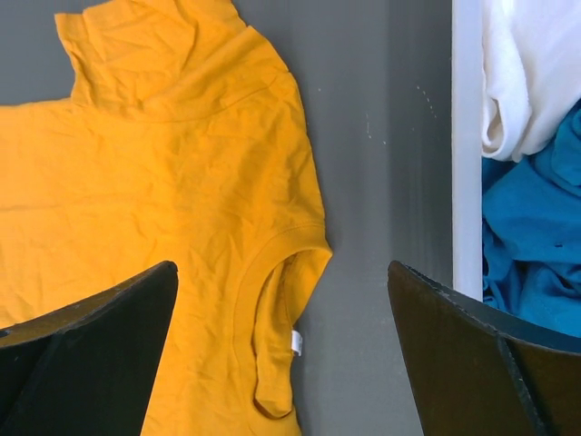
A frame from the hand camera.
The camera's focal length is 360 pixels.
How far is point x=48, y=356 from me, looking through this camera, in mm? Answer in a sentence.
The distance from the camera to point x=48, y=356 is 69 mm.
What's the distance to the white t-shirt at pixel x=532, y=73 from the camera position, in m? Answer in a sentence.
The estimated depth of the white t-shirt at pixel x=532, y=73 from the camera is 0.171 m.
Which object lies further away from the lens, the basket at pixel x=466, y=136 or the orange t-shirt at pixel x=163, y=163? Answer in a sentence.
Of the basket at pixel x=466, y=136 and the orange t-shirt at pixel x=163, y=163, the one with the larger depth is the orange t-shirt.
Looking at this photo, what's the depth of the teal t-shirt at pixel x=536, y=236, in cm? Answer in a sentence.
The teal t-shirt at pixel x=536, y=236 has a depth from the camera of 18.5 cm.
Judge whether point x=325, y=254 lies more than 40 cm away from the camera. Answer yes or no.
No.
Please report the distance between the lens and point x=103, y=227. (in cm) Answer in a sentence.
Point x=103, y=227 lies at roughly 32.1 cm from the camera.
